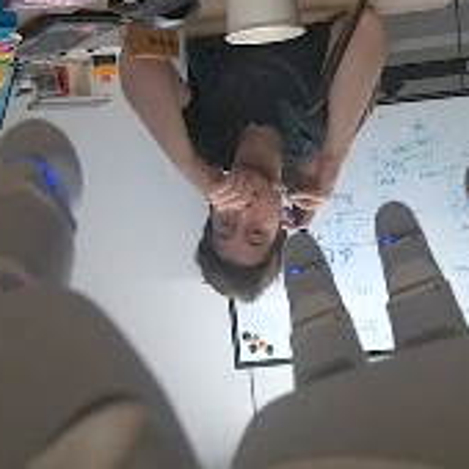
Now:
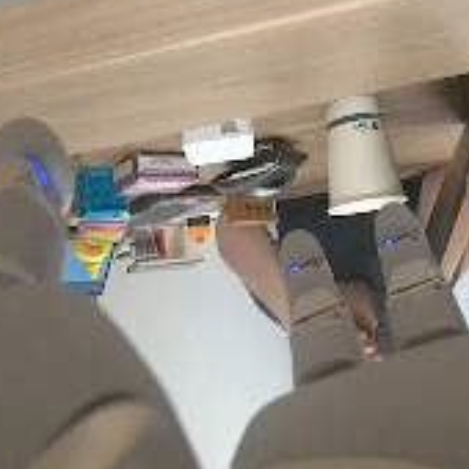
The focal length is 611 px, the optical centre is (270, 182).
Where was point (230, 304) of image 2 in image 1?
[141, 155]
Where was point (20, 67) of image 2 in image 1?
out of view
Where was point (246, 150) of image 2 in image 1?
out of view
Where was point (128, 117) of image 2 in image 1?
out of view
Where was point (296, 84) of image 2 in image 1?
out of view
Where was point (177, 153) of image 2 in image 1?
out of view
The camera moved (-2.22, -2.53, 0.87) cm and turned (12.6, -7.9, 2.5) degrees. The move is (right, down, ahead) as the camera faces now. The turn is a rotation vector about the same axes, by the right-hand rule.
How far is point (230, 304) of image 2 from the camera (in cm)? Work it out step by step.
Match in image 1: (141, 155)
Lens distortion: small, but non-square pixels can throw off triangulation
Depth ≈ 235.5 cm
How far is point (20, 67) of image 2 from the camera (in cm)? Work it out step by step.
Match in image 1: out of view, so can't triangulate
Depth ≈ 37.5 cm
